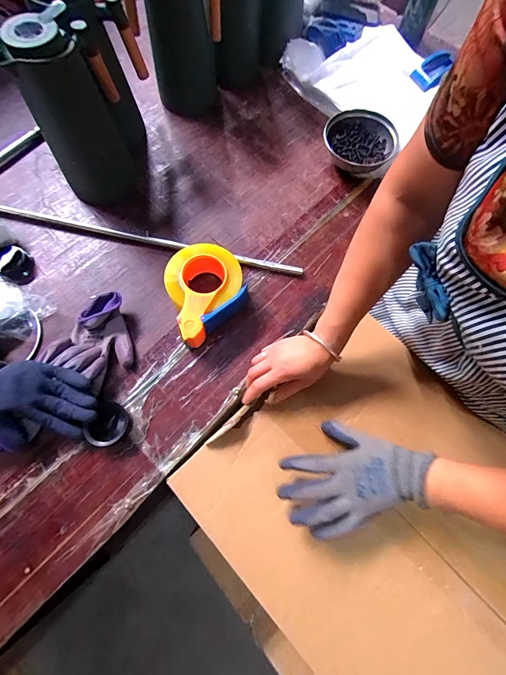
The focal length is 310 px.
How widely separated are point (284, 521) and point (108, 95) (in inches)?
30.93

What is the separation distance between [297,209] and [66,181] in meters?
0.49

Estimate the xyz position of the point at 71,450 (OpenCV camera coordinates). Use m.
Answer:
(-0.282, 0.175, 0.492)

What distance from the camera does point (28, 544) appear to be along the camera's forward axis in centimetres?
45.1

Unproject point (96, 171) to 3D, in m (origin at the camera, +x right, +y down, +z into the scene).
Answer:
(-0.331, -0.350, 0.655)

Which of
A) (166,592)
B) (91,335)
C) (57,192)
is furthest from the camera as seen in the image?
(166,592)

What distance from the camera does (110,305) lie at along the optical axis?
1.718 feet

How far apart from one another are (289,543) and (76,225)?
2.221 feet

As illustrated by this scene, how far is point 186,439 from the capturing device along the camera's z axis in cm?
49.9

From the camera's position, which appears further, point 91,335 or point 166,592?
point 166,592

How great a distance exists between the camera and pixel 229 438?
1.569 ft

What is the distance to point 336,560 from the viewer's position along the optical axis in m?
0.43

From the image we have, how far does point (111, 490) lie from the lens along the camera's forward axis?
18.69 inches

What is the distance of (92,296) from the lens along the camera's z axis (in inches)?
22.60

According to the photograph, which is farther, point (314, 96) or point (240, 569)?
point (314, 96)

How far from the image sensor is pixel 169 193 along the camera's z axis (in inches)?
25.60

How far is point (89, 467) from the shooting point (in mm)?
483

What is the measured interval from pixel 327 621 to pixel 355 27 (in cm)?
121.6

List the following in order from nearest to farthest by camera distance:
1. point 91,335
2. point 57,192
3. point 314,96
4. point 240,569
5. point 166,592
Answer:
point 240,569
point 91,335
point 57,192
point 314,96
point 166,592

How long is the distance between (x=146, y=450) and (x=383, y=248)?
443mm

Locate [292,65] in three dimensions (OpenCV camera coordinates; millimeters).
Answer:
(93, -639, 718)

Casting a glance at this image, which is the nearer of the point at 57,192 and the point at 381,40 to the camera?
the point at 57,192

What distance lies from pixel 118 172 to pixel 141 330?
384mm
